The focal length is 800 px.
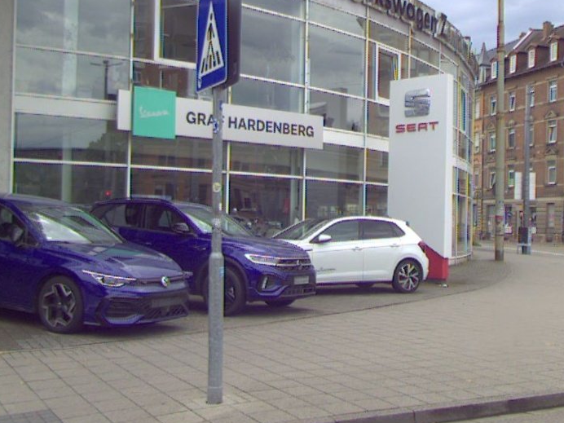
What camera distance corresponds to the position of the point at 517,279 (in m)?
18.7

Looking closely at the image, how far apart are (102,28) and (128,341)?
13.1 m

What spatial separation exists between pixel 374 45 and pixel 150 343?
45.8 ft

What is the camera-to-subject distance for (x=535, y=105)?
70.3 metres

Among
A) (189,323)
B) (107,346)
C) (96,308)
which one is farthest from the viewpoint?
(189,323)

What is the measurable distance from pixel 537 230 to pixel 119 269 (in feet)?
214

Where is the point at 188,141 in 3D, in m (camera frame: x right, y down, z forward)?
(-2.05, -1.48, 17.78)

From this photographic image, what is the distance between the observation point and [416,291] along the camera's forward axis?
14549 millimetres

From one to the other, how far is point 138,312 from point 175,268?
73 cm

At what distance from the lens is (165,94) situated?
51.5ft

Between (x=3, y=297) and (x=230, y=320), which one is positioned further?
(x=230, y=320)

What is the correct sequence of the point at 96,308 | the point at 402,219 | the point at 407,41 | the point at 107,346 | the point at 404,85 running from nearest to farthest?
the point at 107,346, the point at 96,308, the point at 402,219, the point at 404,85, the point at 407,41

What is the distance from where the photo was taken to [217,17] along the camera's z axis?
5.95 m

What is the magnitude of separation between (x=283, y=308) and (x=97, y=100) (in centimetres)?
613

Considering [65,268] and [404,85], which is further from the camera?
[404,85]

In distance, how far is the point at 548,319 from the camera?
445 inches

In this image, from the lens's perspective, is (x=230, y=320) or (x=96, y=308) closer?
(x=96, y=308)

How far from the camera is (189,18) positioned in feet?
21.2

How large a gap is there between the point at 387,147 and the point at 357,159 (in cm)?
98

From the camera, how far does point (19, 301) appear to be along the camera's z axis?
30.1 feet

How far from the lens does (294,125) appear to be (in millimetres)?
17768

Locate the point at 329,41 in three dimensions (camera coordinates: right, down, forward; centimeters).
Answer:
(130, -443, 2181)

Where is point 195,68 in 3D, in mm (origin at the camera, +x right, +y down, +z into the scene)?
(-681, -1085, 6330)
